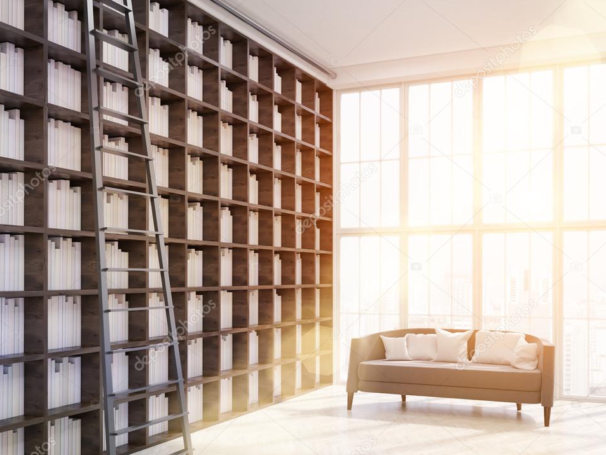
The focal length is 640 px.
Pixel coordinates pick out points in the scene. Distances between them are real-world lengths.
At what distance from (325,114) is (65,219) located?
4.48 metres

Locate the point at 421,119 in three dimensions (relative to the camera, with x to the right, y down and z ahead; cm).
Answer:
(143, -130, 779)

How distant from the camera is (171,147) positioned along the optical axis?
544 centimetres

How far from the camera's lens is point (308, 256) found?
772 cm

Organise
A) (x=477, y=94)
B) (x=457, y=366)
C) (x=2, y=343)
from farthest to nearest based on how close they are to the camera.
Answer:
(x=477, y=94) > (x=457, y=366) > (x=2, y=343)

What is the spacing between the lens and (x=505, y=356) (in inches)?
249

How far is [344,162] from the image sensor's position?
322 inches

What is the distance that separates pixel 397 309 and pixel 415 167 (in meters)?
1.74

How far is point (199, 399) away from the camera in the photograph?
5.79 m

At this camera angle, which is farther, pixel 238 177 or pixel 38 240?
pixel 238 177

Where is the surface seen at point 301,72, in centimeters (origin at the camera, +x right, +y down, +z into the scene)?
(-1, -179, 746)

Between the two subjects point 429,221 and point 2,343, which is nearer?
point 2,343

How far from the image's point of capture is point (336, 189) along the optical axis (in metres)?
8.19

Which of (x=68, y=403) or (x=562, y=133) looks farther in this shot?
(x=562, y=133)

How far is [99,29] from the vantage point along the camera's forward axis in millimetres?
4540

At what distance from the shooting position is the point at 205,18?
229 inches

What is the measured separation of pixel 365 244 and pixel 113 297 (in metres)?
3.88

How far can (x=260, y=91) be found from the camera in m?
6.80

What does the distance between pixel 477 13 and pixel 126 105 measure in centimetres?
343

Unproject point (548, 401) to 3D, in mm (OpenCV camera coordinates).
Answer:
(2176, 1545, 5704)

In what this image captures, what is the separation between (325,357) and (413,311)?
1.25 meters

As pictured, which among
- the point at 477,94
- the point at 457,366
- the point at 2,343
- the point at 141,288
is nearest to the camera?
the point at 2,343

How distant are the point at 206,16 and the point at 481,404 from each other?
4.69 metres
